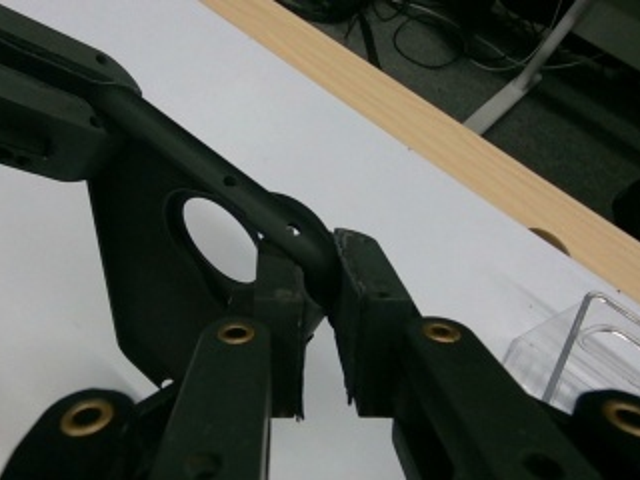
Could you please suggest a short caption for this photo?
Gripper jaws beside a black part
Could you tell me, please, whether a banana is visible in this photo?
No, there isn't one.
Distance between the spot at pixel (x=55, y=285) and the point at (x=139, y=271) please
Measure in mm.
177 mm
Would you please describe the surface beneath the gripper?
It is a smooth white surface with a light wood-coloured strip along its edge.
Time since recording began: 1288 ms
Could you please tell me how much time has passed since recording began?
1288 ms have passed since recording began.
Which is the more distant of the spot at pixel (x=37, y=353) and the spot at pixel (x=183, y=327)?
the spot at pixel (x=37, y=353)
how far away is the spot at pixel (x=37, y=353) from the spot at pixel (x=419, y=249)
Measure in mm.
272 mm
